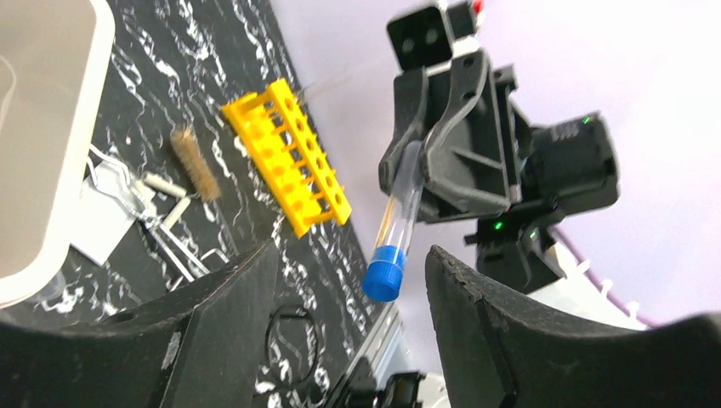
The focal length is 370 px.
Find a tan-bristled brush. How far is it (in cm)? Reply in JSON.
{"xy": [184, 142], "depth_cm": 42.9}
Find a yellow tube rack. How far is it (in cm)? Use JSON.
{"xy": [266, 116], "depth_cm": 58.0}
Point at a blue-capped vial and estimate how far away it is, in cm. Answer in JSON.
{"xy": [386, 267], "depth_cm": 12.0}
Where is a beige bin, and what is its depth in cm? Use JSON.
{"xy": [56, 33], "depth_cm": 24.8}
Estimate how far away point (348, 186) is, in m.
0.81
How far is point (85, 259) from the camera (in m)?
0.33
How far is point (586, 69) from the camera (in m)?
0.59
